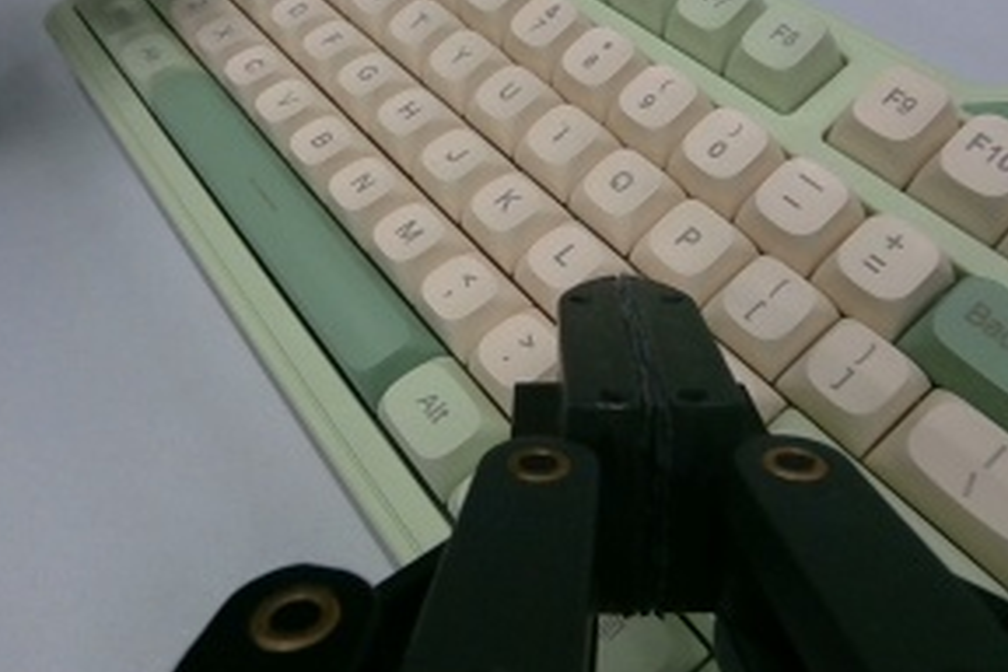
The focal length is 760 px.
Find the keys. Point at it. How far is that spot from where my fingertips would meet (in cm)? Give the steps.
Where the fingertips would meet: at (611, 334), depth ≈ 11.2 cm
Keys: at (722, 292), depth ≈ 13.6 cm
Forward = object depth - fingertip depth = 13.6 - 11.2 = 2.4 cm
Right of the fingertips ≈ 2.2 cm
Down from the fingertips ≈ -0.6 cm
Total distance = sqrt(forward^2 + right^2 + down^2) = sqrt(2.4^2 + 2.2^2 + (-0.6)^2) = 3.3 cm
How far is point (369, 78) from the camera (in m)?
0.184
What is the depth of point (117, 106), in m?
0.208
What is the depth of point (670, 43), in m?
0.175
